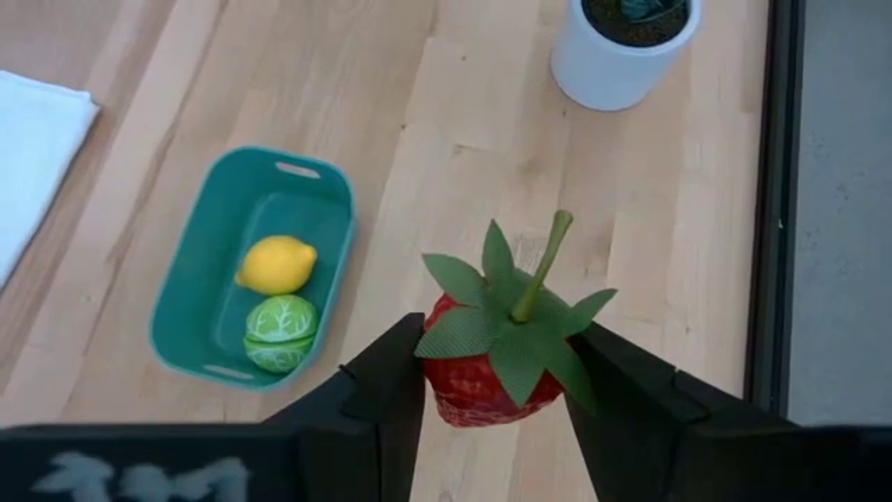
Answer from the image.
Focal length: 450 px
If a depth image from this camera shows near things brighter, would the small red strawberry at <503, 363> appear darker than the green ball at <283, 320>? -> no
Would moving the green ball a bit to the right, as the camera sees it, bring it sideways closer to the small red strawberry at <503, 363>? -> yes
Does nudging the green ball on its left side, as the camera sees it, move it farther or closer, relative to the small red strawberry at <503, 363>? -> closer
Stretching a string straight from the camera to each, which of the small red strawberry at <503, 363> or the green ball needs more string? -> the green ball
